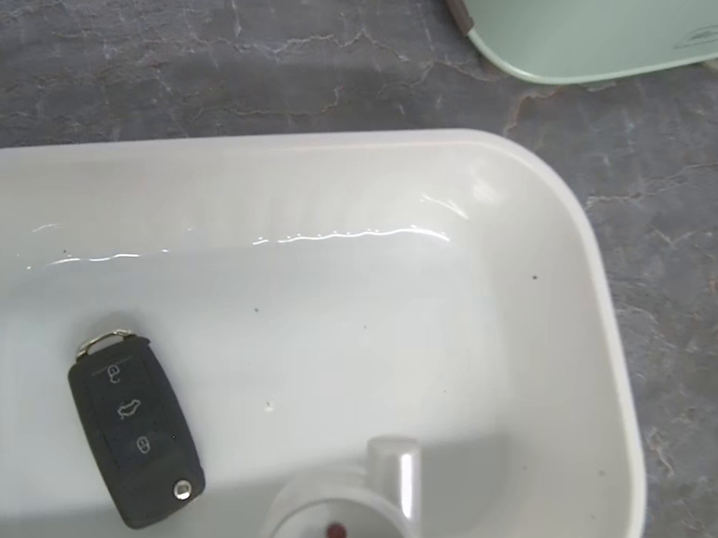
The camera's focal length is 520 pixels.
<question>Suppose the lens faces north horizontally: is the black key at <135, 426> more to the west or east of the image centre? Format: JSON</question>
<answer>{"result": "west"}</answer>
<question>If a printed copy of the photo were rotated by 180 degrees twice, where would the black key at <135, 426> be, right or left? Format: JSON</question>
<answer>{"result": "left"}</answer>
